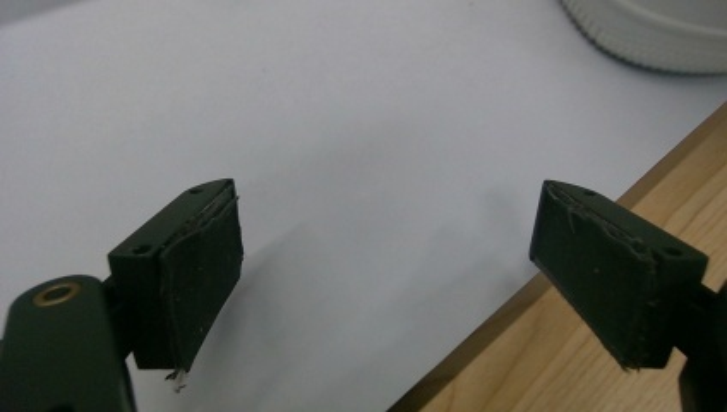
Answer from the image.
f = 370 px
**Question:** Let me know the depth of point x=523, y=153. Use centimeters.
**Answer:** 13.4 cm

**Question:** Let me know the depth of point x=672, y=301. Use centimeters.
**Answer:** 6.5 cm

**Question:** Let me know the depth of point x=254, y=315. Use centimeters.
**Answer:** 10.4 cm

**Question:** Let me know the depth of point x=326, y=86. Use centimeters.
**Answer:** 15.1 cm

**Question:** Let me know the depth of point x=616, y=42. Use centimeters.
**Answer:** 15.6 cm

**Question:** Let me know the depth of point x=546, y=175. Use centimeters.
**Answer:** 12.9 cm

